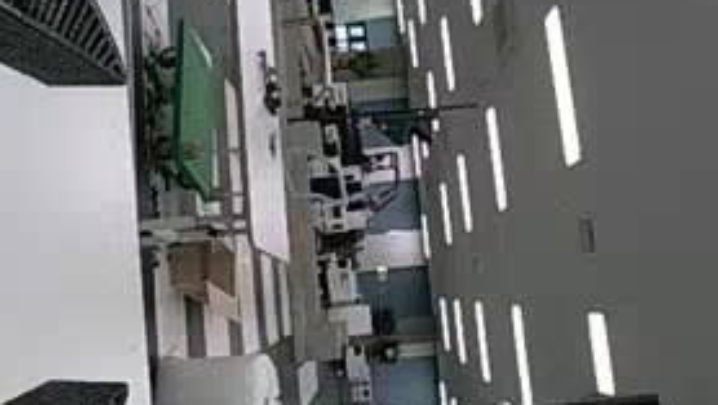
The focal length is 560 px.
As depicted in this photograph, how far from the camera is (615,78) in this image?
373.2 centimetres

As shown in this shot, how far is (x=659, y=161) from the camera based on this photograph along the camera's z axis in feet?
10.707

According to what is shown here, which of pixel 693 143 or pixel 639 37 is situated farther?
pixel 639 37

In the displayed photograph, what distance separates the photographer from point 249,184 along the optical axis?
4.738ft

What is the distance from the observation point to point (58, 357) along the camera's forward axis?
0.473 metres

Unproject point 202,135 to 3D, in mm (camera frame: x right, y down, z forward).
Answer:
(-838, -358, 2973)

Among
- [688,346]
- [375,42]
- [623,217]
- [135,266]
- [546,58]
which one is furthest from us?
[375,42]

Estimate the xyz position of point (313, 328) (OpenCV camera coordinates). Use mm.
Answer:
(-592, 1638, 7160)

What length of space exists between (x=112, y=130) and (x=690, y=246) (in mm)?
3119

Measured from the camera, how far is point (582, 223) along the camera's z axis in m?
4.375

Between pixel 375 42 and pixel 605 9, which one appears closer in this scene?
pixel 605 9

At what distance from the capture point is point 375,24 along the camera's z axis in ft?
29.154

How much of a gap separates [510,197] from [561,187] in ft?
5.540

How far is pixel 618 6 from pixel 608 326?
2187 mm

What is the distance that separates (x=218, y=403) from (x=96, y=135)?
2013mm

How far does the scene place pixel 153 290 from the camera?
2.592 m

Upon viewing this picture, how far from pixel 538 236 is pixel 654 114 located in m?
2.472

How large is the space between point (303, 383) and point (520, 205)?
341.8 cm

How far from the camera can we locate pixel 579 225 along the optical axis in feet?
14.529

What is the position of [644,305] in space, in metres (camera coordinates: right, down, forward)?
(1.767, 0.646, 3.550)

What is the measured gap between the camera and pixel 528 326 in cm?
619.3

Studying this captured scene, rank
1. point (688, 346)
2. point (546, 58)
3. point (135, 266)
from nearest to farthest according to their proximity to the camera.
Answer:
point (135, 266) → point (688, 346) → point (546, 58)

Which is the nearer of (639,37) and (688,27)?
(688,27)
